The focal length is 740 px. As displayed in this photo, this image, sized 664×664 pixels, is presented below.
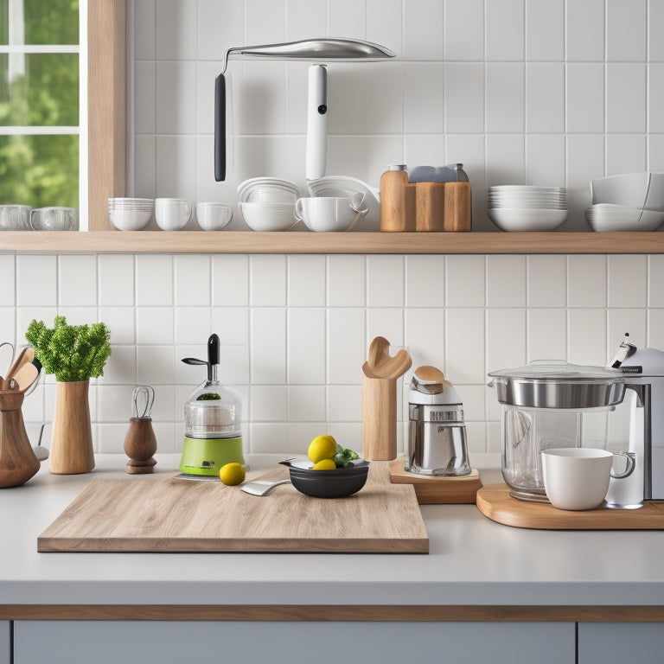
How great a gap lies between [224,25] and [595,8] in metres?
0.91

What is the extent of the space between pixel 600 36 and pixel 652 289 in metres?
0.63

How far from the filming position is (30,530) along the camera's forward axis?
1.30 metres

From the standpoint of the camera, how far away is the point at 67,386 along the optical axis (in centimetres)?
168

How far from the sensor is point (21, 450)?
1567 millimetres

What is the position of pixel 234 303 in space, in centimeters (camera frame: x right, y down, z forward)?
(-24, -7, 186)

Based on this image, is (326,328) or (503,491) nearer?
(503,491)

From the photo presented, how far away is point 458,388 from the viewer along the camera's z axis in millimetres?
1849

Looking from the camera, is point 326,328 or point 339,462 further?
point 326,328

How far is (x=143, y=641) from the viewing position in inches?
43.3

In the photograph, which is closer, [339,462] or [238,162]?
[339,462]

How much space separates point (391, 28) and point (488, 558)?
4.23ft

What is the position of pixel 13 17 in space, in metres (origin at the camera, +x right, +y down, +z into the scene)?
(-0.83, -0.82, 1.92)

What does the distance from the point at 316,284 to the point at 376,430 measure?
40 cm

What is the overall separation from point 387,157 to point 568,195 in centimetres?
46

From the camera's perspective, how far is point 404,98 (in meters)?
1.83

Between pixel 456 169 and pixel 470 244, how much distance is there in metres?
0.20

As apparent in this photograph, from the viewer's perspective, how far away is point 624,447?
1547 mm

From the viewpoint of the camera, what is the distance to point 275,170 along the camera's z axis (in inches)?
72.7

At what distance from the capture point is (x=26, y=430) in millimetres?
1755

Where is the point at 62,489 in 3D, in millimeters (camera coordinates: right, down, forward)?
(-572, 335, 1571)
